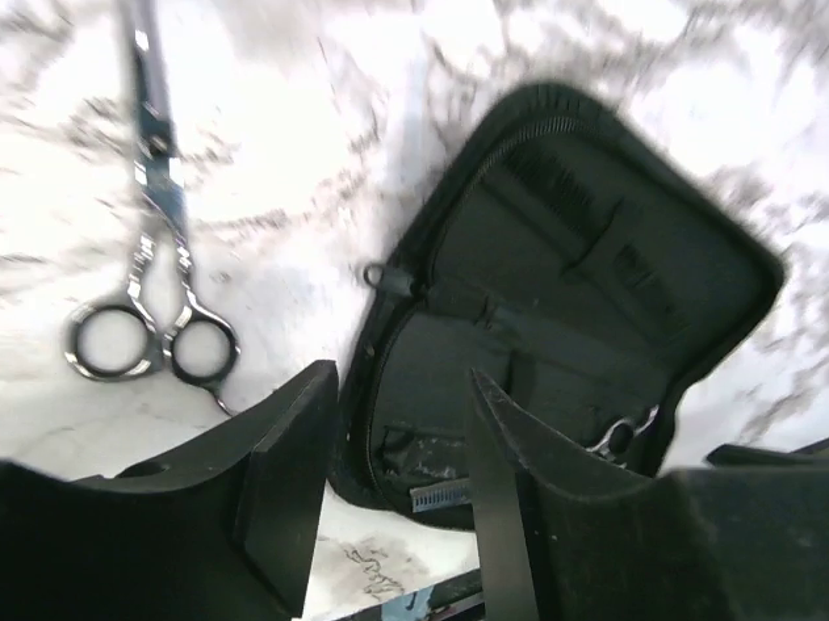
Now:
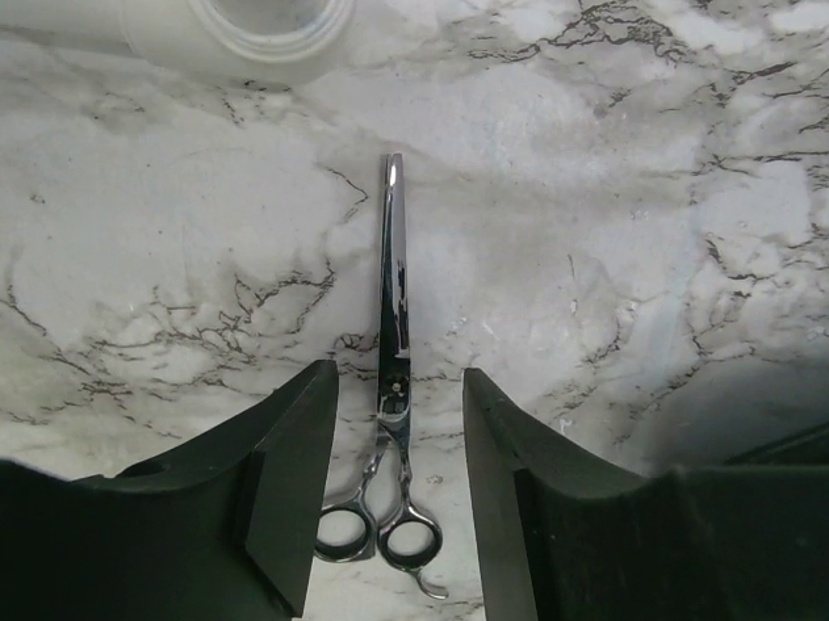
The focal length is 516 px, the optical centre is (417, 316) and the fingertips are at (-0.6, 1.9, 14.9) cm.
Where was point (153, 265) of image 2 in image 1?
out of view
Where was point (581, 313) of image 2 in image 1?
[339, 99]
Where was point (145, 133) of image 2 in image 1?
out of view
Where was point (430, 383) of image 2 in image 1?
[201, 164]
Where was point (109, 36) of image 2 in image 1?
out of view
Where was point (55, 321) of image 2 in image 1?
out of view
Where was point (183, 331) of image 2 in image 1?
out of view
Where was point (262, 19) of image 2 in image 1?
out of view
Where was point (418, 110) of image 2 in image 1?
out of view
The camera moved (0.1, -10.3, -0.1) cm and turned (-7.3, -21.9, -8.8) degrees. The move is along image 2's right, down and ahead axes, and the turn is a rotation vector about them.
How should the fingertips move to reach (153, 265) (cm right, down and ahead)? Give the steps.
Match in image 1: out of view, so can't triangulate
Depth by eye ≈ 15.5 cm
Right of the camera = (x − centre x) × depth ÷ focal length = (153 − 417) × 15.5 ÷ 516 = -7.9 cm
Down from the camera = (y − centre y) × depth ÷ focal length = (265 − 316) × 15.5 ÷ 516 = -1.5 cm
From the fingertips = (right, down, depth) − fingertips = (-7.9, -1.5, 15.5) − (-0.6, 1.9, 14.9) = (-7.3, -3.4, 0.6) cm
Between the fingers? no
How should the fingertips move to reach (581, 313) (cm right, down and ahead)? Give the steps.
Match in image 1: (339, 99)
Lens distortion: small
Corrected for the turn = (339, 99) rotated by (7.3, 21.9, 8.8) degrees = (584, 14)
Shift in y = 14 − 313 = -299 px
Pixels from centre = 14 − 316 = -302 px
Depth = (focal length × move down − pixels from centre × move ahead) ÷ shift = (516 × (-10.3) − (-302) × (-0.1)) ÷ (-299) = (-5314.8 − 30.2) ÷ (-299) = -5345 ÷ (-299) = 17.9 cm
Right of the camera = (x − centre x) × depth ÷ focal length = (581 − 417) × 17.9 ÷ 516 = 5.7 cm
Down from the camera = (y − centre y) × depth ÷ focal length = (313 − 316) × 17.9 ÷ 516 = -0.1 cm
From the fingertips = (right, down, depth) − fingertips = (5.7, -0.1, 17.9) − (-0.6, 1.9, 14.9) = (6.3, -2.0, 3.0) cm
Between the fingers? no
